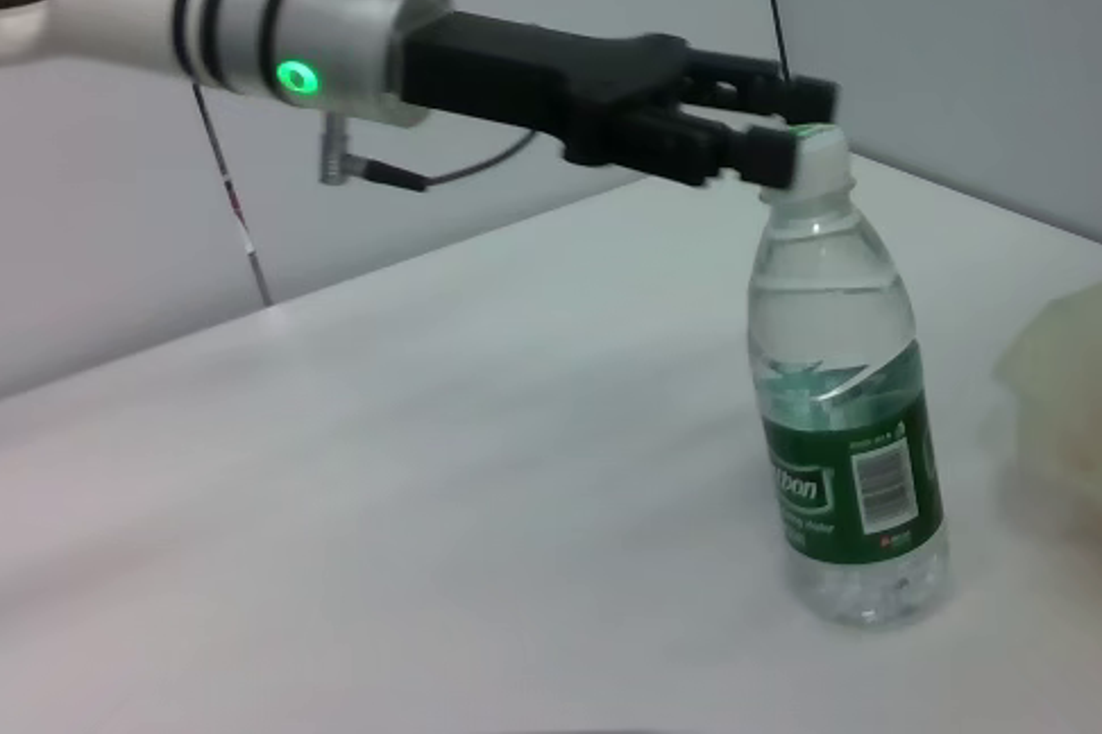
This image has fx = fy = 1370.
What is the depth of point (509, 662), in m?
0.52
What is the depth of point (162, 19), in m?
0.46
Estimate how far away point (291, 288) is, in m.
0.92
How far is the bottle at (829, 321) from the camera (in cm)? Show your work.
Real size ~ 18.2 cm
Endpoints: (799, 130), (877, 625)
Size in pixels = sqrt((877 - 799)**2 + (625 - 130)**2) = 501 px
Distance from the camera = focal length * real size / size in pixels = 1370 * 18.2 / 501 = 49.8 cm
